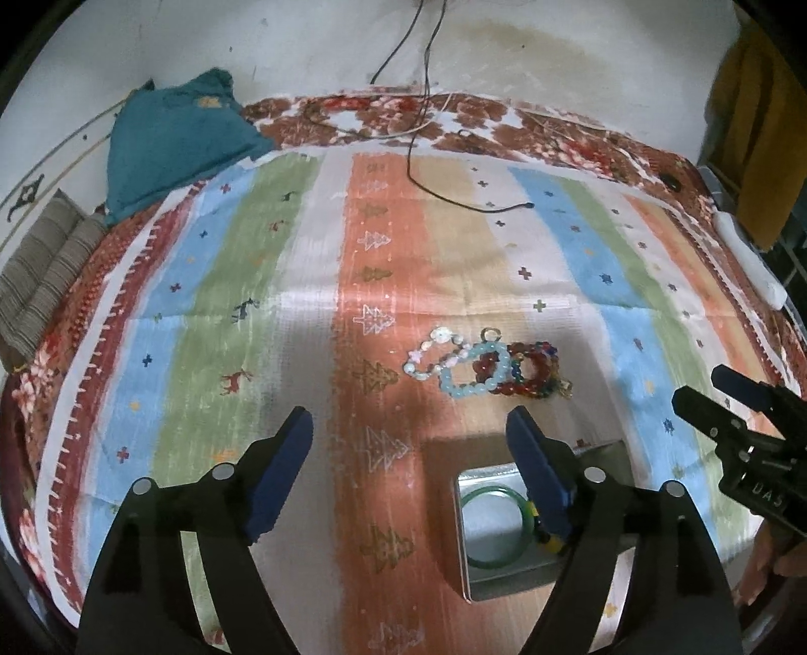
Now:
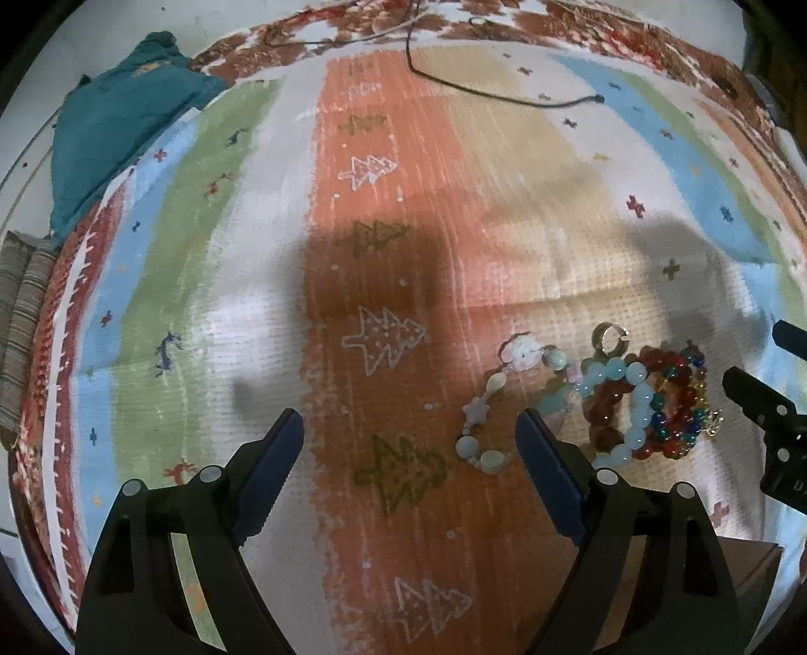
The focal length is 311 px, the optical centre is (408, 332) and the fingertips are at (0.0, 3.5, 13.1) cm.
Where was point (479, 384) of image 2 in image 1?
[418, 345]
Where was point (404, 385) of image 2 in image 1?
[381, 342]
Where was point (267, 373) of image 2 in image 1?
[310, 327]
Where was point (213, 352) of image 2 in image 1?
[279, 313]
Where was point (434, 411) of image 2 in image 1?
[394, 354]
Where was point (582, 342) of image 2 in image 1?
[475, 335]
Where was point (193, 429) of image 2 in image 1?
[254, 353]
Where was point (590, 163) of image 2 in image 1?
[502, 248]
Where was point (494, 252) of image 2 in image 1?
[433, 289]
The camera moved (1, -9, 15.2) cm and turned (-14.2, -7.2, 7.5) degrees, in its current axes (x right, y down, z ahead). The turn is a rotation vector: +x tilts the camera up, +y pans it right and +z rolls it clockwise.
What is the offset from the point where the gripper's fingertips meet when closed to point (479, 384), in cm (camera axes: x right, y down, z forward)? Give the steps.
Same point in image 1: (418, 345)
Lens distortion: small
Corrected for the turn = (418, 345) rotated by (14.2, 7.2, -7.5) degrees = (455, 263)
Shift in y = 263 − 384 = -121 px
Pixels from centre = 263 − 332 = -69 px
Depth = (focal length × move down − pixels from centre × move ahead) ÷ shift = (311 × (-9) − (-69) × 15.2) ÷ (-121) = (-2799 − (-1048.8)) ÷ (-121) = -1750.2 ÷ (-121) = 14.5 cm
Right of the camera = (x − centre x) × depth ÷ focal length = (479 − 408) × 14.5 ÷ 311 = 3.3 cm
Down from the camera = (y − centre y) × depth ÷ focal length = (384 − 332) × 14.5 ÷ 311 = 2.4 cm
From the fingertips = (right, down, depth) − fingertips = (3.3, 2.4, 14.5) − (0.0, 3.5, 13.1) = (3.3, -1.1, 1.4) cm
Would closing now pinch that exact spot? no
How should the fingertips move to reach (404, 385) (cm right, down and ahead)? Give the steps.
Same point in image 1: (381, 342)
Lens distortion: small
Corrected for the turn = (381, 342) rotated by (14.2, 7.2, -7.5) degrees = (417, 265)
Shift in y = 265 − 385 = -120 px
Pixels from centre = 265 − 332 = -67 px
Depth = (focal length × move down − pixels from centre × move ahead) ÷ shift = (311 × (-9) − (-67) × 15.2) ÷ (-120) = (-2799 − (-1018.4)) ÷ (-120) = -1780.6 ÷ (-120) = 14.8 cm
Right of the camera = (x − centre x) × depth ÷ focal length = (404 − 408) × 14.8 ÷ 311 = -0.2 cm
Down from the camera = (y − centre y) × depth ÷ focal length = (385 − 332) × 14.8 ÷ 311 = 2.5 cm
From the fingertips = (right, down, depth) − fingertips = (-0.2, 2.5, 14.8) − (0.0, 3.5, 13.1) = (-0.2, -1.0, 1.7) cm
Would closing now pinch that exact spot? no
